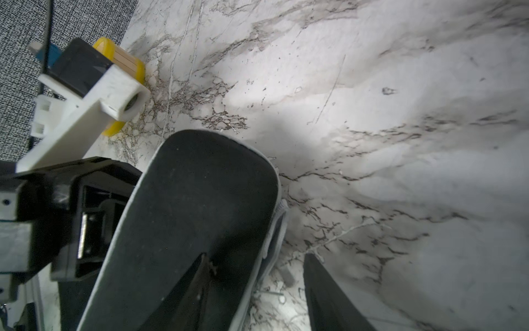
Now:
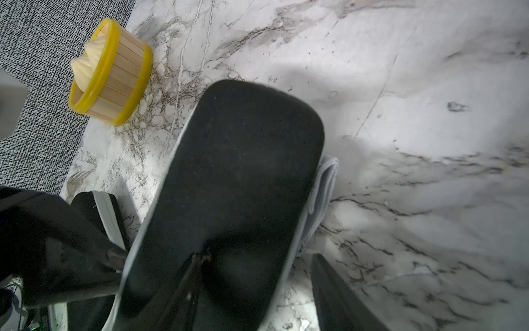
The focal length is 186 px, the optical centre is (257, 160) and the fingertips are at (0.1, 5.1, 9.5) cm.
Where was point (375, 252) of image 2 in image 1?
[334, 213]
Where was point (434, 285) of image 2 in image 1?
[378, 232]
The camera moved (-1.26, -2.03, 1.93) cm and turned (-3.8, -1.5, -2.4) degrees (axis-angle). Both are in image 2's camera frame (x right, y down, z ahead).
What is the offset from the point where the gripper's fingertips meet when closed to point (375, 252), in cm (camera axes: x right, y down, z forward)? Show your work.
Same point in image 1: (334, 213)
Lens distortion: small
With the camera's turn undone = (334, 213) rotated by (3.8, 1.5, 2.4) degrees = (336, 204)
Shift in y = 204 - 252 = -48 px
Pixels from centre = 204 - 160 = 44 px
Depth = (focal length * move down - pixels from centre * move ahead) / shift = (186 * (-2.03) - 44 * 1.93) / (-48) = (-377.58 - 84.92) / (-48) = -462.5 / (-48) = 9.6 cm
Right of the camera ≈ 6.2 cm
Down from the camera ≈ 4.5 cm
Offset = (right, down, depth) - fingertips = (6.2, 4.5, 9.6) - (0.1, 5.1, 9.5) = (6.1, -0.6, 0.1) cm
Between the fingers? no
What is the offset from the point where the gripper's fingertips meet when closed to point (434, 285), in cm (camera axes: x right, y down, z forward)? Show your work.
Same point in image 1: (378, 232)
Lens distortion: small
With the camera's turn undone = (378, 232) rotated by (3.8, 1.5, 2.4) degrees = (379, 224)
Shift in y = 224 - 285 = -61 px
Pixels from centre = 224 - 160 = 64 px
Depth = (focal length * move down - pixels from centre * move ahead) / shift = (186 * (-2.03) - 64 * 1.93) / (-61) = (-377.58 - 123.52) / (-61) = -501.1 / (-61) = 8.2 cm
Right of the camera ≈ 7.9 cm
Down from the camera ≈ 5.2 cm
Offset = (right, down, depth) - fingertips = (7.9, 5.2, 8.2) - (0.1, 5.1, 9.5) = (7.8, 0.1, -1.3) cm
Between the fingers? no
